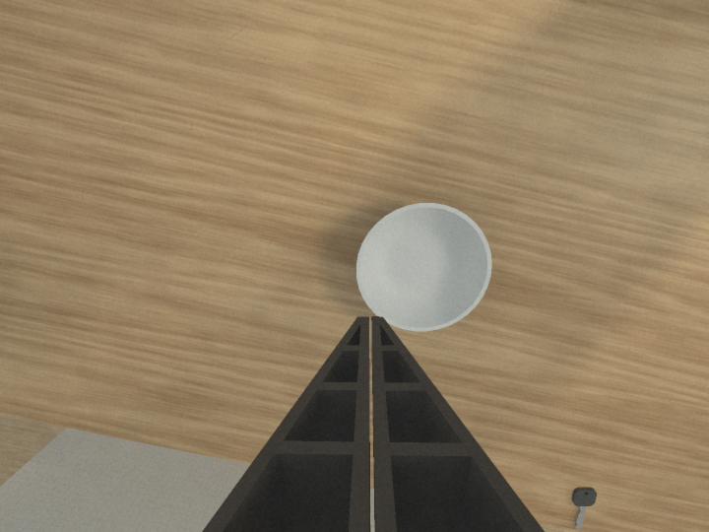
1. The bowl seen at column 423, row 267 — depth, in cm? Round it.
Approx. 26 centimeters
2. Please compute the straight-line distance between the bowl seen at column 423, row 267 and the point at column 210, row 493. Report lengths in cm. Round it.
Approx. 57 centimeters
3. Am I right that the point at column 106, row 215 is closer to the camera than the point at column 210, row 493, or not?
Yep
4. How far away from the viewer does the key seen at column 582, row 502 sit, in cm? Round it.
Approx. 32 centimeters
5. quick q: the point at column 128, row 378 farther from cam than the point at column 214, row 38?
Yep
